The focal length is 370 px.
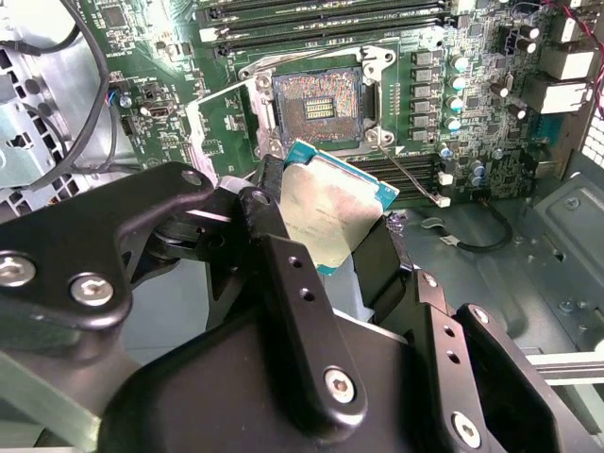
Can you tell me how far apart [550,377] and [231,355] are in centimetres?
19.0

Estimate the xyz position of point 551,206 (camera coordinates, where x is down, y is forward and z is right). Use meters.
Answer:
(-0.012, 0.238, 0.161)

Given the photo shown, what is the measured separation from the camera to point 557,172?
25.5 centimetres

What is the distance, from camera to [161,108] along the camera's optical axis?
25.4cm

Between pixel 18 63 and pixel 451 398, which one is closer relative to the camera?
pixel 451 398

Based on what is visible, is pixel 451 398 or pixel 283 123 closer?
pixel 451 398

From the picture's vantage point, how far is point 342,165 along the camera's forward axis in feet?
0.453

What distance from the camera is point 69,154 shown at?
21.7 centimetres

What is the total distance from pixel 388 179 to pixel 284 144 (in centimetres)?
8.5

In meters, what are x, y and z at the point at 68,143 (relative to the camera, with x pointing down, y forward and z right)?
(-0.064, 0.292, -0.183)

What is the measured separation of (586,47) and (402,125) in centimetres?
11.0

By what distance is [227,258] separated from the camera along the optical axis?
0.368 ft

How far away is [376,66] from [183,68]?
12.7 cm

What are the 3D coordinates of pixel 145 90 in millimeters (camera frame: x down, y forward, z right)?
(-92, 255, -106)

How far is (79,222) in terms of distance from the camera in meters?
0.073

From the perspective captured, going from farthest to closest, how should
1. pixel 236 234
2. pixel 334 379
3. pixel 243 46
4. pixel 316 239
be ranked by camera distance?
1. pixel 243 46
2. pixel 316 239
3. pixel 236 234
4. pixel 334 379

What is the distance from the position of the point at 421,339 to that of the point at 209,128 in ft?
0.746

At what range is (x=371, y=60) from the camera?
0.782 ft

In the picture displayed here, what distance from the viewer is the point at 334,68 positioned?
0.795ft

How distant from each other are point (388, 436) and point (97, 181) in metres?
0.325

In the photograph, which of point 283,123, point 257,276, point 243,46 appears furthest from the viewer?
point 283,123

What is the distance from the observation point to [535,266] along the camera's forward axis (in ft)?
0.784
